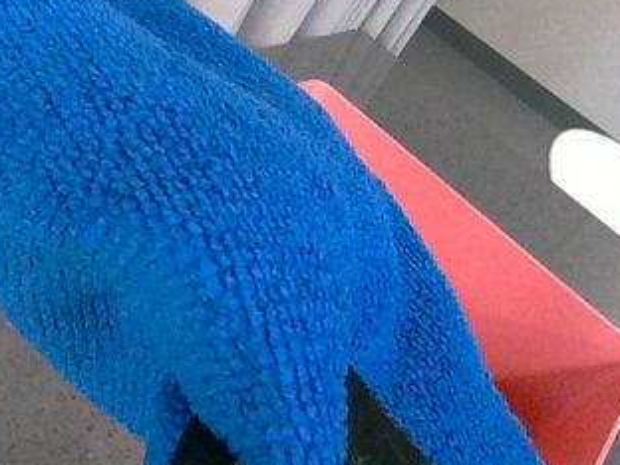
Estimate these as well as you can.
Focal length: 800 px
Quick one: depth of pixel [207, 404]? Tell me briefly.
77 mm.
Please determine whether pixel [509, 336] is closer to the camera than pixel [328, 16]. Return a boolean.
True
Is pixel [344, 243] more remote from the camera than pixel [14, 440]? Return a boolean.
False
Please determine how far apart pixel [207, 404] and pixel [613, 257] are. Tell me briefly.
It comes to 973 mm.
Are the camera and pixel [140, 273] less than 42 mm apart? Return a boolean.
False
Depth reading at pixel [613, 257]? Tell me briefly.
It's about 981 mm away.
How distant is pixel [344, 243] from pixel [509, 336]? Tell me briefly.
Close to 550 mm.
